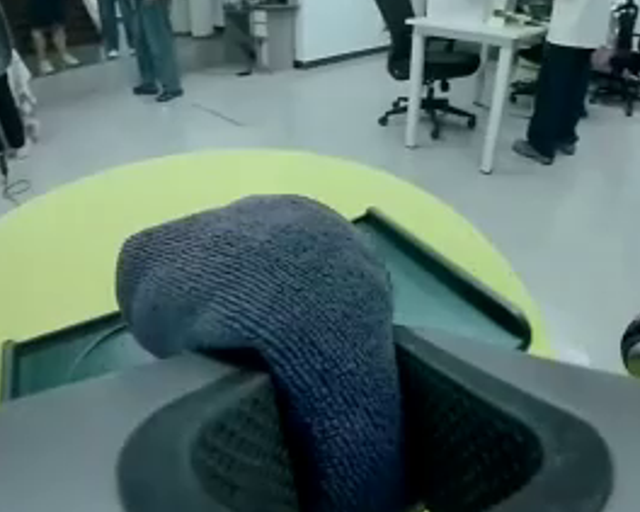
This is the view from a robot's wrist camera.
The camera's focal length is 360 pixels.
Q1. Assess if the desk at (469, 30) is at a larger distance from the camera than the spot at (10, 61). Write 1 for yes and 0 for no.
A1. 0

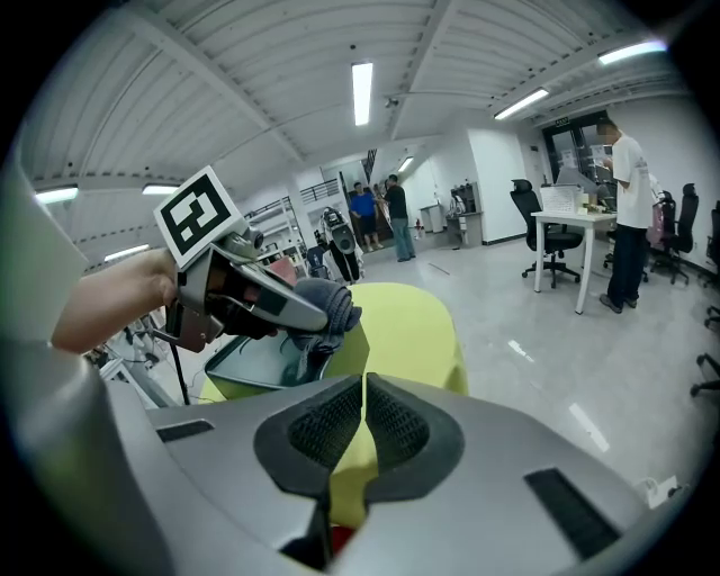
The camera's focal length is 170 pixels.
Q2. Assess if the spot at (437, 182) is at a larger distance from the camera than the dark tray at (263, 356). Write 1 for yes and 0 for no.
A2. 1

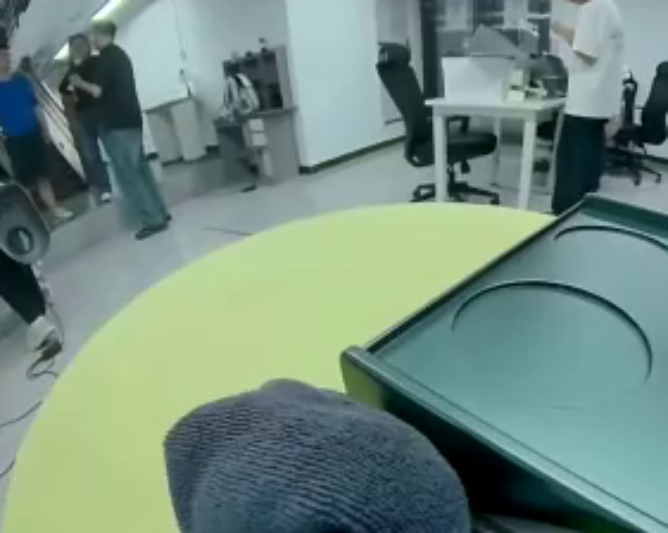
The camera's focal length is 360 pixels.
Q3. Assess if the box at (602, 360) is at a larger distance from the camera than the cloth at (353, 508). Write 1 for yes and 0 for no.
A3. 1

